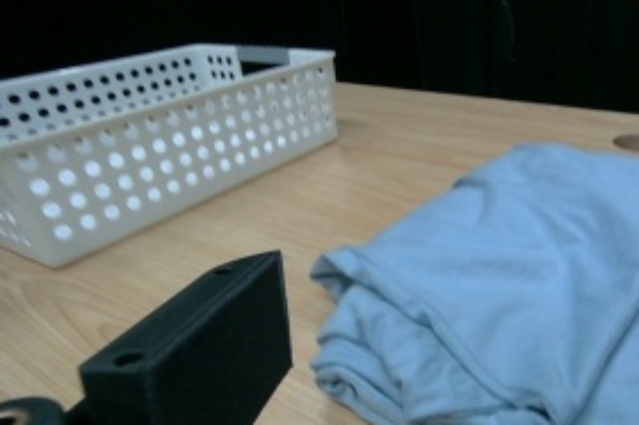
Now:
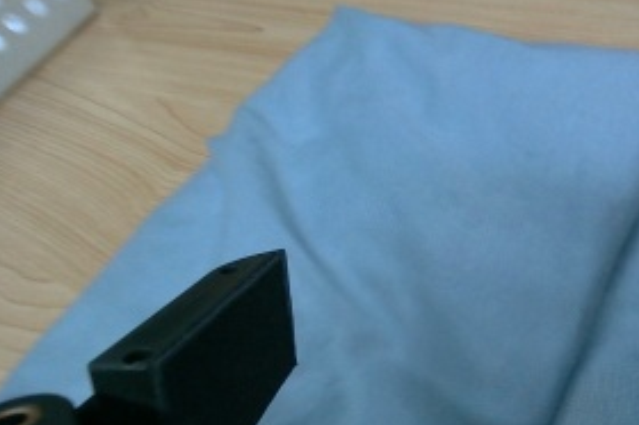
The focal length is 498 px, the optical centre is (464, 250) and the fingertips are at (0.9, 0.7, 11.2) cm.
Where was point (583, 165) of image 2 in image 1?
out of view
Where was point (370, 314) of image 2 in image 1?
[572, 232]
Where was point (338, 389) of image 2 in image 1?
[552, 260]
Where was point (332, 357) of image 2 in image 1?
[548, 248]
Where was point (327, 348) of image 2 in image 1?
[546, 245]
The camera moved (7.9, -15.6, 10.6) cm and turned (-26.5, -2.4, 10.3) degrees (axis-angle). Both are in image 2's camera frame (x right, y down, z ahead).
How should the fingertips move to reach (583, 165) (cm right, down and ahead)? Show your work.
Match in image 1: out of view, so can't triangulate
Depth: about 12.6 cm
Right of the camera = (x - centre x) * depth / focal length = (583 - 464) * 12.6 / 498 = 3.0 cm
Down from the camera = (y - centre y) * depth / focal length = (165 - 250) * 12.6 / 498 = -2.2 cm
From the fingertips = (right, down, depth) - fingertips = (3.0, -2.2, 12.6) - (0.9, 0.7, 11.2) = (2.1, -2.9, 1.4) cm
Is that point where the fingertips would close? no
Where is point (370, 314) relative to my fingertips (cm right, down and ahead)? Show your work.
Match in image 1: (572, 232)
Lens distortion: small
Corrected for the turn = (572, 232) rotated by (26.5, 2.4, -10.3) degrees = (583, -48)
Parallax in y = -48 - 314 = -362 px
Pixels from centre = -48 - 250 = -298 px
Depth = (focal length * move down - pixels from centre * move ahead) / parallax = (498 * (-15.6) - (-298) * 10.6) / (-362) = (-7768.8 - (-3158.8)) / (-362) = -4610 / (-362) = 12.7 cm
Right of the camera = (x - centre x) * depth / focal length = (370 - 464) * 12.7 / 498 = -2.4 cm
Down from the camera = (y - centre y) * depth / focal length = (314 - 250) * 12.7 / 498 = 1.6 cm
From the fingertips = (right, down, depth) - fingertips = (-2.4, 1.6, 12.7) - (0.9, 0.7, 11.2) = (-3.3, 0.9, 1.5) cm
Is that point where the fingertips would close? maybe
